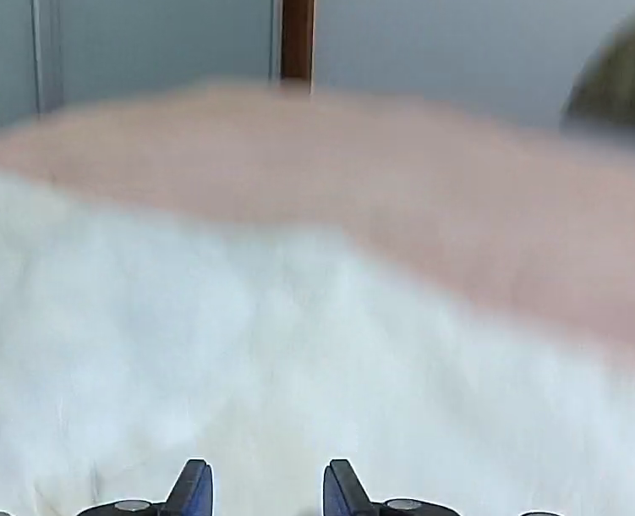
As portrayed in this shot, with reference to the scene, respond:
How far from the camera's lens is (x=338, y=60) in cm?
169.7

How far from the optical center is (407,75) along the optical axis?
1.618 m

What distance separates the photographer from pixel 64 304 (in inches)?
10.72

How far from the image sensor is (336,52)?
169.2 cm

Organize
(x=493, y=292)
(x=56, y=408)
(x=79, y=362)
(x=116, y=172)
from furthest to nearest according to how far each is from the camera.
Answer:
(x=116, y=172)
(x=493, y=292)
(x=79, y=362)
(x=56, y=408)

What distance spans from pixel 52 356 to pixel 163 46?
1.216m

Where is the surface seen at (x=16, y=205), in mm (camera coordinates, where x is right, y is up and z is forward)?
(-195, 38, 380)

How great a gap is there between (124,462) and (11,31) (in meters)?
1.038

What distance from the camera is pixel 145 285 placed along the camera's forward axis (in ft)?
0.937

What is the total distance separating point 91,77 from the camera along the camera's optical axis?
1.159 metres

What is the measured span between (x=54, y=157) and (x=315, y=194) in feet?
0.739

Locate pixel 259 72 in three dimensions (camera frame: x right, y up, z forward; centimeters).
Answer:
(-15.1, 50.3, 165.2)

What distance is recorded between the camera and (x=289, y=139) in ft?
1.938

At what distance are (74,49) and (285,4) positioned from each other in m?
0.738

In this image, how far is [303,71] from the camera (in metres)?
1.730

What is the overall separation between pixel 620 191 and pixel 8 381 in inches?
20.86

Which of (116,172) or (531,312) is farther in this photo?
(116,172)

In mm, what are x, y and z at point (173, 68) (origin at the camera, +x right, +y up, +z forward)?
(-318, 436, 1367)

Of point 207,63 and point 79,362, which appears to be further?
point 207,63

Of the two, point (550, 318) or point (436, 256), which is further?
point (436, 256)

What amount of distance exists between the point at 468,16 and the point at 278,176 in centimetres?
120.9

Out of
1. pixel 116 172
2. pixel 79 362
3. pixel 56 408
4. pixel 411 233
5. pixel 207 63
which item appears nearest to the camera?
pixel 56 408

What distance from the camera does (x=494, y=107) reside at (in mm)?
1528
